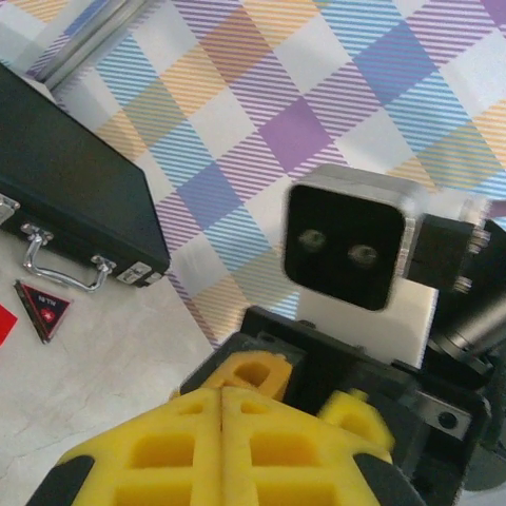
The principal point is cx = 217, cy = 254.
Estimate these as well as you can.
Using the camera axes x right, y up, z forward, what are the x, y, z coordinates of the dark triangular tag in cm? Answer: (-16.8, -5.5, 40.6)
